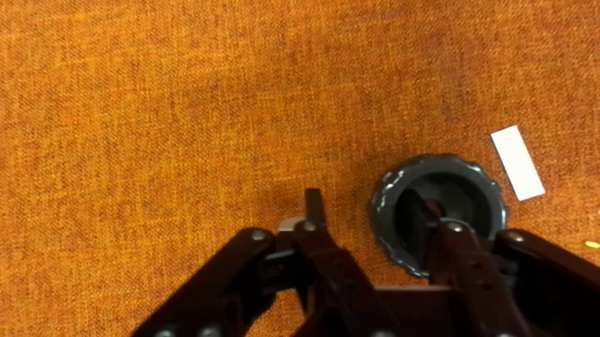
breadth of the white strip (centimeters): 1.4
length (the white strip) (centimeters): 3.7
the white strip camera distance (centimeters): 17.2
